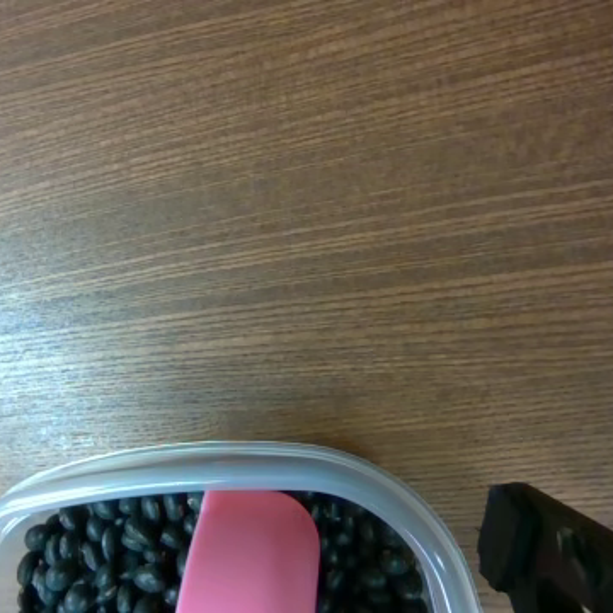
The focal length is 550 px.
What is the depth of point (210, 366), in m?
0.23
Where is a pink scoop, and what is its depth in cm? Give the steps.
Position in the image: (254, 555)
Opposite edges: (189, 551), (319, 551)
Apparent span = 319 − 189 = 130 px
Physical span ≈ 3.8 cm
Depth = focal length × physical span / apparent span = 550 × 3.8 / 130 = 16.1 cm
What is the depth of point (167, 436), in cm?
23.7
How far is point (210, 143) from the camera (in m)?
0.24
